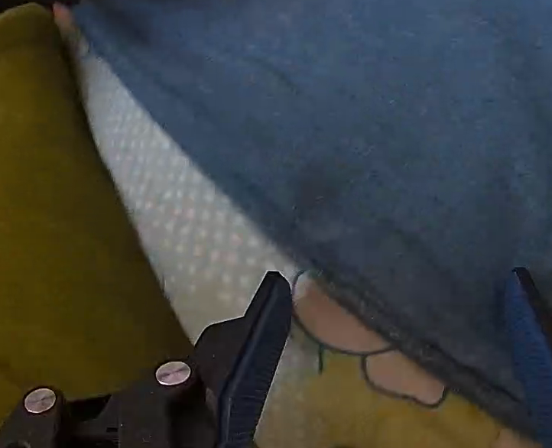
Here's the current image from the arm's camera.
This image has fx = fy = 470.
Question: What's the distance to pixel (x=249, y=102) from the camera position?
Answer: 5.8 in

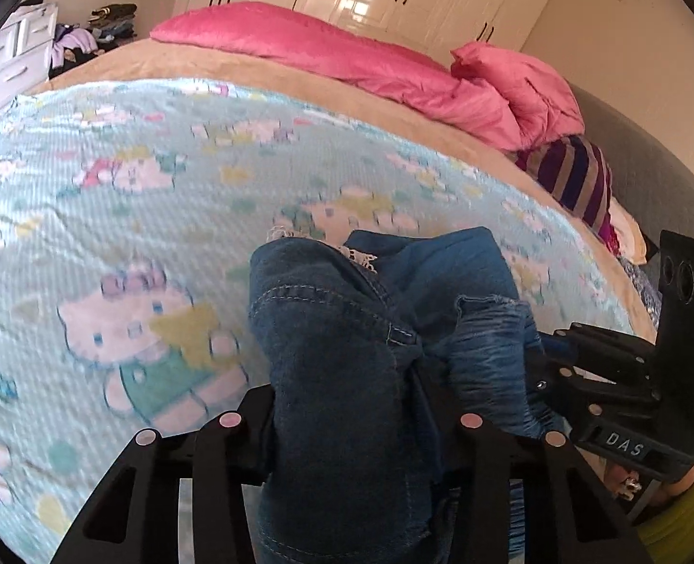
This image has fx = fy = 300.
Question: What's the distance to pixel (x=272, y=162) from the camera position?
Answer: 11.4 in

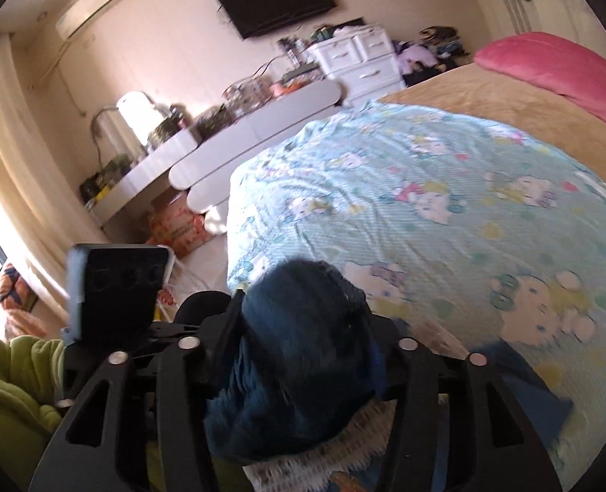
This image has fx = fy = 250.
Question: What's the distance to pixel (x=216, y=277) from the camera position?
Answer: 52.9 in

